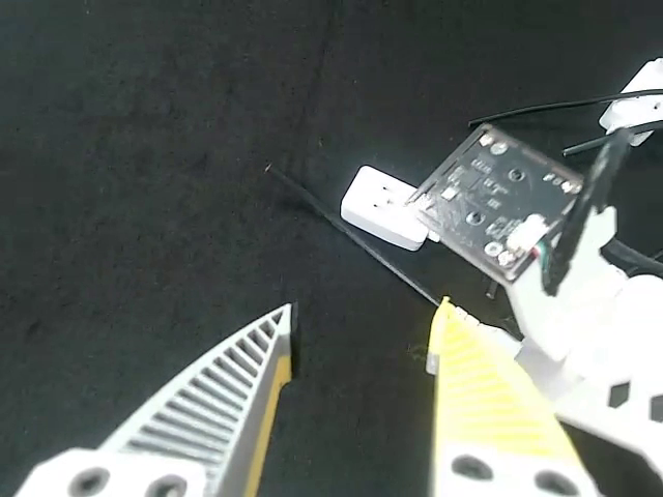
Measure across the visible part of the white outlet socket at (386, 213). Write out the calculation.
True size ~ 3.4 cm
Edges: (376, 237), (402, 181)
Size in the image = sqrt((402 - 376)**2 + (237 - 181)**2) = 62 px
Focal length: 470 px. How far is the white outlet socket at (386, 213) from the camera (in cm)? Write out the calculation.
Depth = focal length * true size / size in the image = 470 * 3.4 / 62 = 25.8 cm
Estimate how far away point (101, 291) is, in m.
0.259
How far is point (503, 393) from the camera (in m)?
0.093
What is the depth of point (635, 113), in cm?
27.5
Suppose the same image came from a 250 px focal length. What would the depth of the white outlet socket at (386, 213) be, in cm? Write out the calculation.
Depth = focal length * true size / size in the image = 250 * 3.4 / 62 = 13.7 cm
